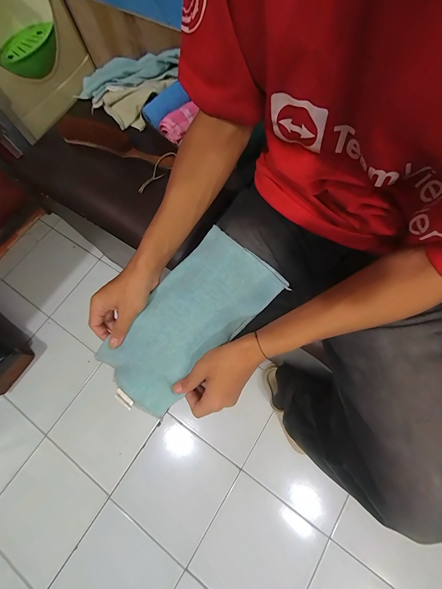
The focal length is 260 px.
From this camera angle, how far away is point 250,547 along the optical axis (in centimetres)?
85.7

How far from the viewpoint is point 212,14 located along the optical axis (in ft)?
0.772

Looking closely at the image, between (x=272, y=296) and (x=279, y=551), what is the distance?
0.955 m

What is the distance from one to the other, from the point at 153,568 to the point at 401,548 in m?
0.809

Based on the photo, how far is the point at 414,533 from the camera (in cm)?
32.7

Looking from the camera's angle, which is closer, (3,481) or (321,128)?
(321,128)

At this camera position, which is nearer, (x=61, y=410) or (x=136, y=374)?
(x=136, y=374)

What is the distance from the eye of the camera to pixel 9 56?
620 mm

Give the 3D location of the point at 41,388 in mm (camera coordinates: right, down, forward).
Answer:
(-652, 343, 938)

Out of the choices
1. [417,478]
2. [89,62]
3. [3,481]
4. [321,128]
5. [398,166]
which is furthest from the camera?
[3,481]

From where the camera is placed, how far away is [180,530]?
2.513 ft

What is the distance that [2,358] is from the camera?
836 millimetres

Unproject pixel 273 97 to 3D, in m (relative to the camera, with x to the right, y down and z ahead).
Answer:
(0.052, -0.196, 0.256)

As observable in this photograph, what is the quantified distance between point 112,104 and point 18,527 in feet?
4.088

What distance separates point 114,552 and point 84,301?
0.831 meters

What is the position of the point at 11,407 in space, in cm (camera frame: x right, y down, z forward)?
(-74.9, 40.5, 92.2)

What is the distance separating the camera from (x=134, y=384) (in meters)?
0.362

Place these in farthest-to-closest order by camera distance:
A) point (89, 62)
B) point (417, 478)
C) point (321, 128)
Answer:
1. point (89, 62)
2. point (417, 478)
3. point (321, 128)

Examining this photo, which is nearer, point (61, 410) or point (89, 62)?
point (89, 62)

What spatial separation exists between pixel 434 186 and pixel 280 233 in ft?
0.556

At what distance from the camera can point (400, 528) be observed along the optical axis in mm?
338

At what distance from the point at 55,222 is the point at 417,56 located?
1.343 meters

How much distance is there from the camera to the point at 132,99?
0.526m
